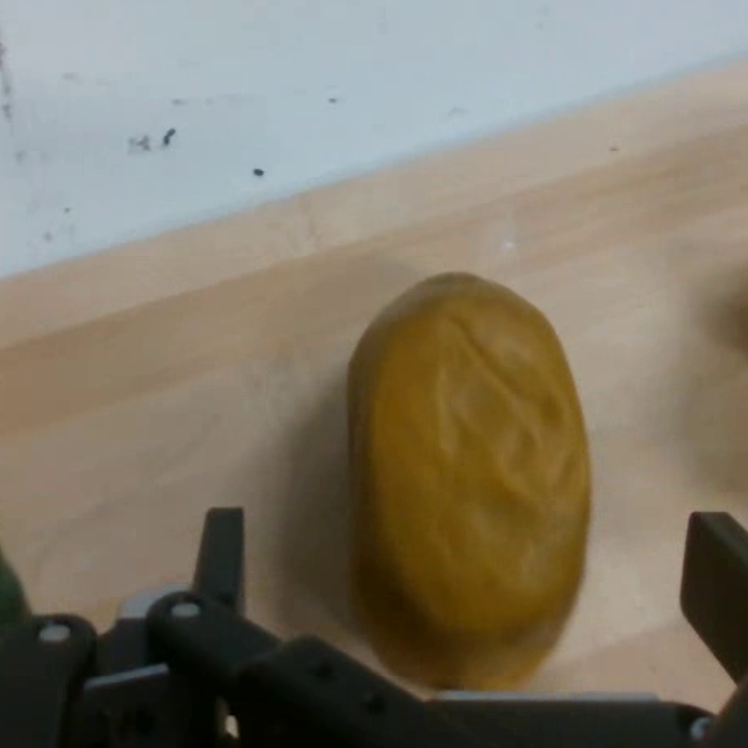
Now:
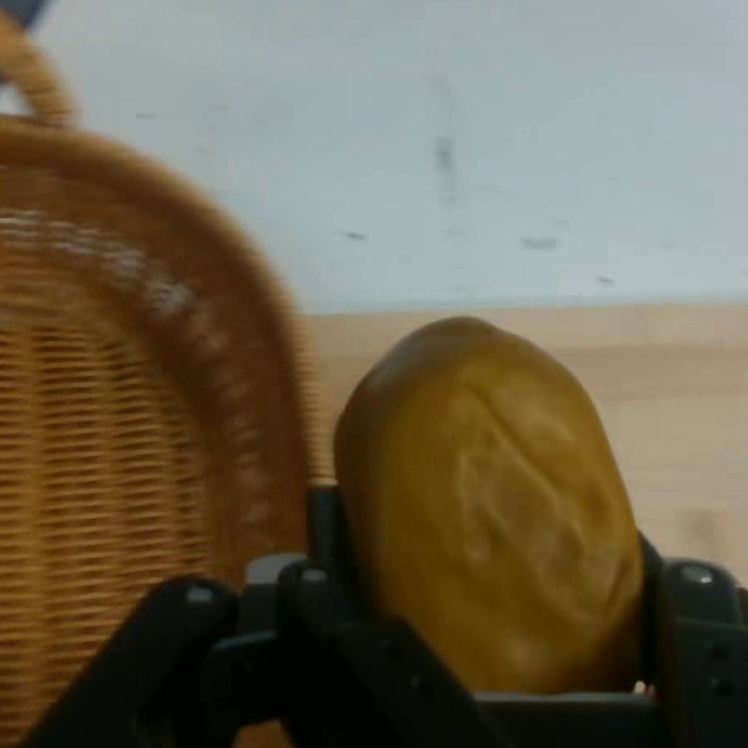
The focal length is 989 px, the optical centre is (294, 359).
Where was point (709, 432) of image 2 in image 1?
hidden
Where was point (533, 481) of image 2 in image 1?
moved
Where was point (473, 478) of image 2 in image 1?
moved
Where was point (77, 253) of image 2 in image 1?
out of view
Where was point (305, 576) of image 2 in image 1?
on the gripper
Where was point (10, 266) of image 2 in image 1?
out of view
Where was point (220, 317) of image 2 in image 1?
out of view
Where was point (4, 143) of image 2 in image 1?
out of view
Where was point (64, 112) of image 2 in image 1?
out of view
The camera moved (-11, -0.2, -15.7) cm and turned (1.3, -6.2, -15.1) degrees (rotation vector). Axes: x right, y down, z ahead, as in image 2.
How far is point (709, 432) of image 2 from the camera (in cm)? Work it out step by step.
Match in image 1: hidden, so can't triangulate
Depth by eye: about 42.8 cm
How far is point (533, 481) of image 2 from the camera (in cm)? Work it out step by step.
Match in image 1: it moved, so can't triangulate
Depth by eye: about 13.9 cm
